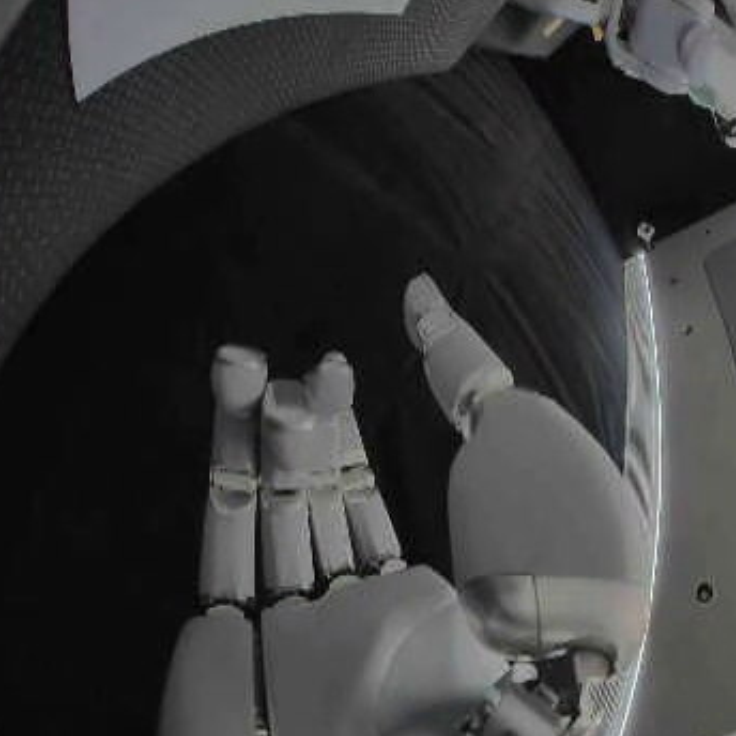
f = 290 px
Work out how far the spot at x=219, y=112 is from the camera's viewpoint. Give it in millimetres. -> 232 mm
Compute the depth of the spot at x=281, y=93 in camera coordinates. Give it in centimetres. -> 28.6 cm
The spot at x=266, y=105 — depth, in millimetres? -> 284 mm
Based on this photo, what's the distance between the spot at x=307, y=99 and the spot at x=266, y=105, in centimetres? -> 7.7 cm
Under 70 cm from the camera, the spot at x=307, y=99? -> yes
